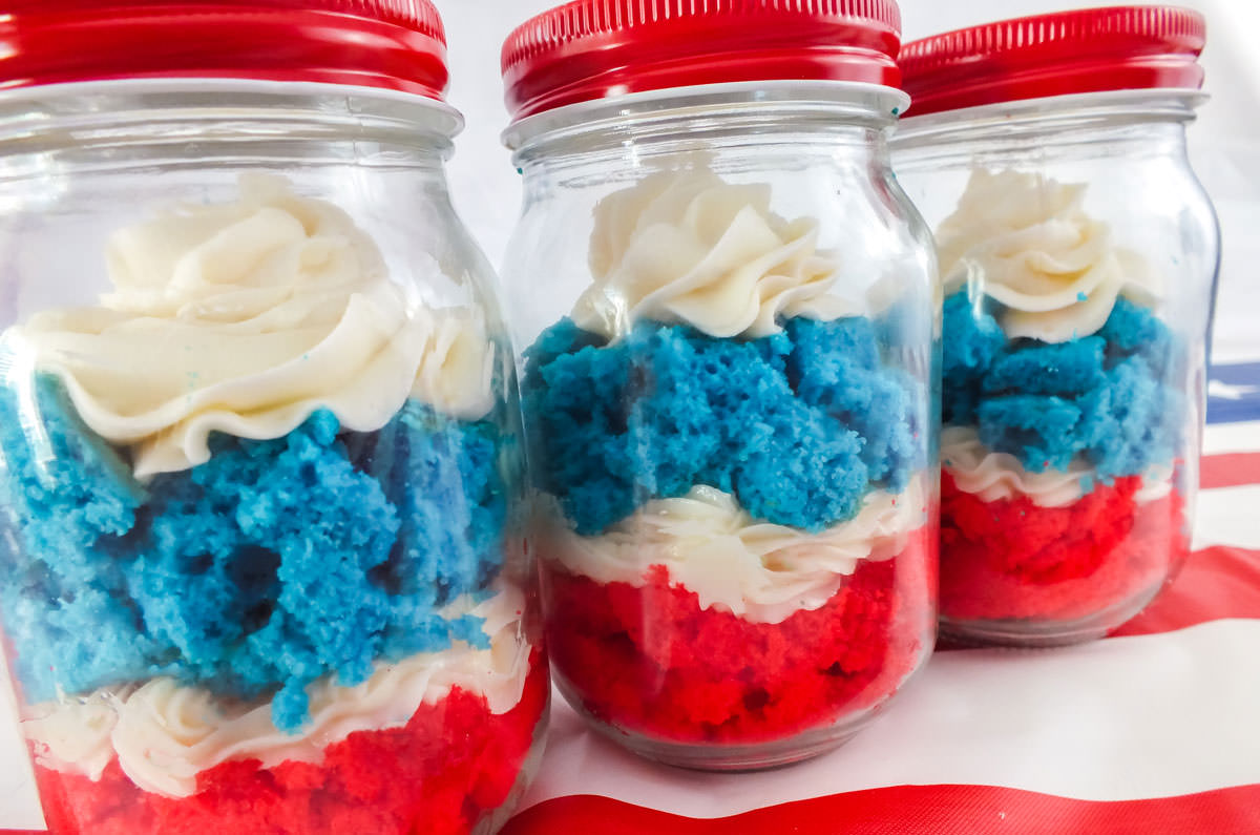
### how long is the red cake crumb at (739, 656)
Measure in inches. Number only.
2.8

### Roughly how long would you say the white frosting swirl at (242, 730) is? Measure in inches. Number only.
3.0

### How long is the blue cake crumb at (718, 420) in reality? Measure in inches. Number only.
2.8

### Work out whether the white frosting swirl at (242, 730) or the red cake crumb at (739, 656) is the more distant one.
red cake crumb

